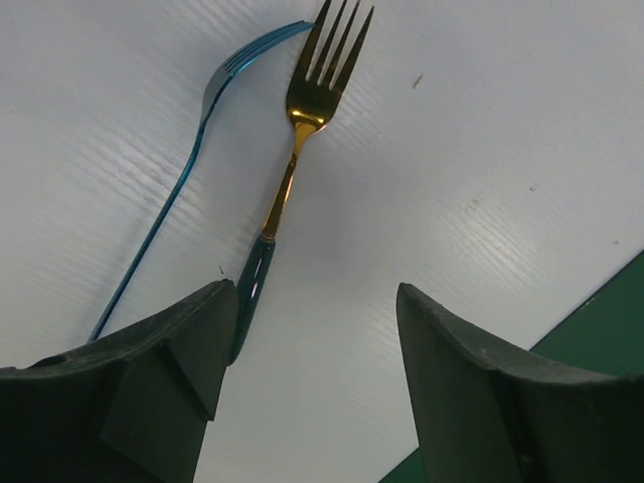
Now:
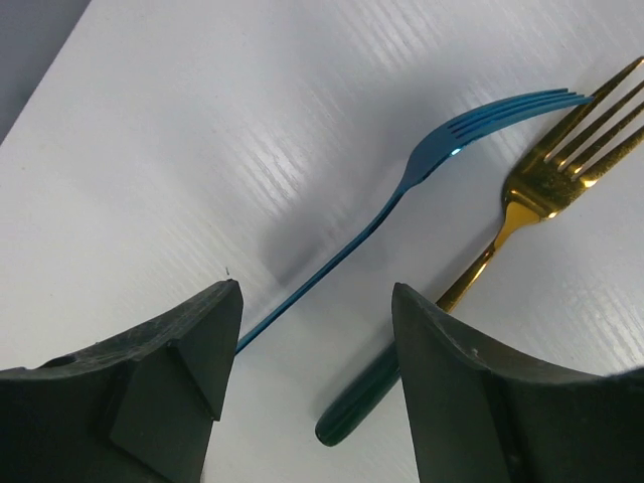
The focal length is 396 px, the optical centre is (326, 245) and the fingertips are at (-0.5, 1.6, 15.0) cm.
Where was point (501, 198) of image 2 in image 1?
[287, 118]
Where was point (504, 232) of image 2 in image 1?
[298, 144]
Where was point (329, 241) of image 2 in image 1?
[160, 187]
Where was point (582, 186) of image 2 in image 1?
[337, 94]
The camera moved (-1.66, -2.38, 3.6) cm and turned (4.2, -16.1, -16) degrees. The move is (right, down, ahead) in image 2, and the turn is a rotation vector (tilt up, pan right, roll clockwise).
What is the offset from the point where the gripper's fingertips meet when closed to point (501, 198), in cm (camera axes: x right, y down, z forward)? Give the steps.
Same point in image 1: (287, 118)
Lens distortion: small
With the camera's turn undone = (287, 118) rotated by (-4.2, 16.1, 16) degrees = (430, 156)
Shift in x = 430 − 501 = -71 px
Pixels from centre = 430 − 326 = 104 px
Depth = (focal length × move right − pixels from centre × move ahead) / shift = (396 × (-1.66) − 104 × 3.6) / (-71) = (-657.36 − 374.4) / (-71) = -1031.76 / (-71) = 14.5 cm
Right of the camera = (x − centre x) × depth / focal length = (501 − 326) × 14.5 / 396 = 6.4 cm
Down from the camera = (y − centre y) × depth / focal length = (198 − 245) × 14.5 / 396 = -1.7 cm
From the fingertips = (right, down, depth) − fingertips = (6.4, -1.7, 14.5) − (-0.5, 1.6, 15.0) = (6.9, -3.3, -0.5) cm
Is that point where the fingertips would close? no
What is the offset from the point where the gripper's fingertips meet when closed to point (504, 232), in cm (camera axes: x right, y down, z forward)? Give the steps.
Same point in image 1: (298, 144)
Lens distortion: small
With the camera's turn undone = (298, 144) rotated by (-4.2, 16.1, 16) degrees = (434, 184)
Shift in x = 434 − 504 = -70 px
Pixels from centre = 434 − 326 = 108 px
Depth = (focal length × move right − pixels from centre × move ahead) / shift = (396 × (-1.66) − 108 × 3.6) / (-70) = (-657.36 − 388.8) / (-70) = -1046.16 / (-70) = 14.9 cm
Right of the camera = (x − centre x) × depth / focal length = (504 − 326) × 14.9 / 396 = 6.7 cm
Down from the camera = (y − centre y) × depth / focal length = (232 − 245) × 14.9 / 396 = -0.5 cm
From the fingertips = (right, down, depth) − fingertips = (6.7, -0.5, 14.9) − (-0.5, 1.6, 15.0) = (7.2, -2.1, -0.1) cm
Is that point where the fingertips would close? no
